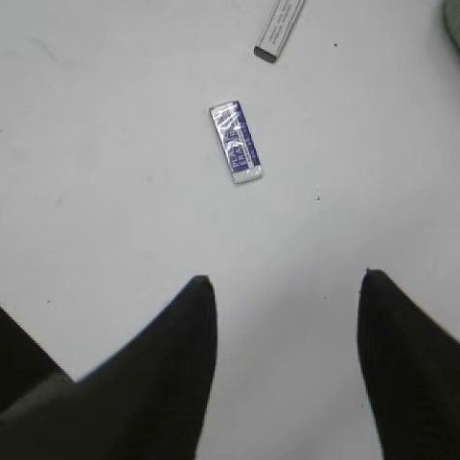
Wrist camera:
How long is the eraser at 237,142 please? I make the eraser at 237,142 about 50 millimeters.
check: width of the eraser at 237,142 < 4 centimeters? yes
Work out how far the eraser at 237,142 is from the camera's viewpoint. 291 millimeters or so.
